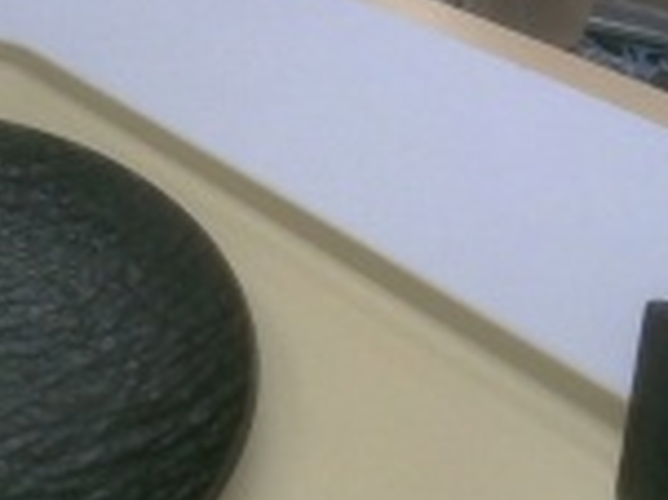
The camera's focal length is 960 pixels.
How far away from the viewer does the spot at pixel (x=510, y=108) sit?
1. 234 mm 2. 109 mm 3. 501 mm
3. 501 mm
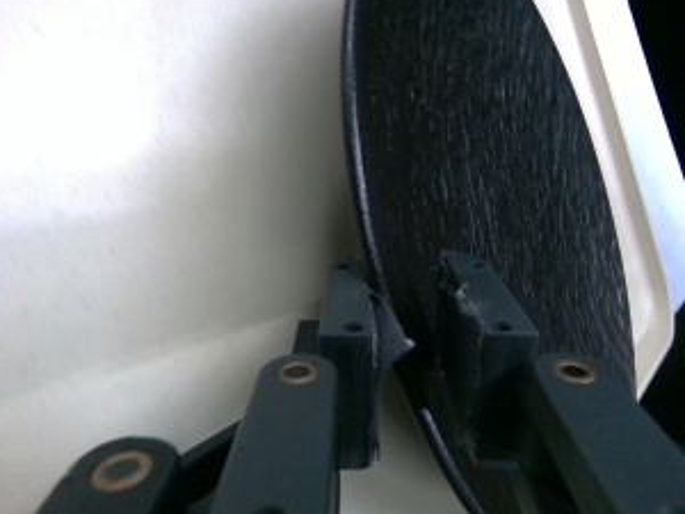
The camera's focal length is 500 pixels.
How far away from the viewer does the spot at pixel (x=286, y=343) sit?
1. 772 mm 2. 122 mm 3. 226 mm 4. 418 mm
2. 122 mm
